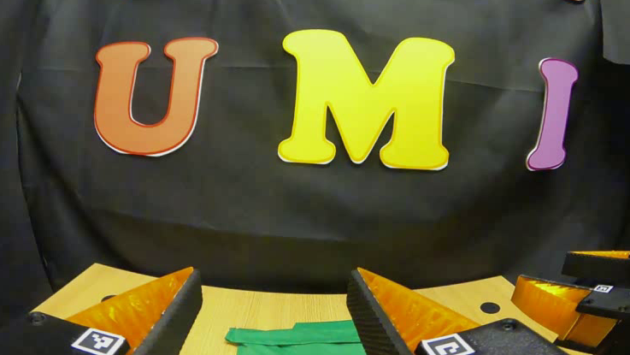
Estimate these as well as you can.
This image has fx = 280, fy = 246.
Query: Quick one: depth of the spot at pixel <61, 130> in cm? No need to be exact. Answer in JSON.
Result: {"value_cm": 40}
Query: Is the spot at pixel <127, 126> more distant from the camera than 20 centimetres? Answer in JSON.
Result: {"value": true}
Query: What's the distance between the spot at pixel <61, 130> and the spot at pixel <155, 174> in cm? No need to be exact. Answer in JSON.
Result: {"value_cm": 28}
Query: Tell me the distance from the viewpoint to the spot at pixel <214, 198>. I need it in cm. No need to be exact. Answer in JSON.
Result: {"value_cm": 47}
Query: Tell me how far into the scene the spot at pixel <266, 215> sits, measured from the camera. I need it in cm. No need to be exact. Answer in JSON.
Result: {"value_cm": 48}
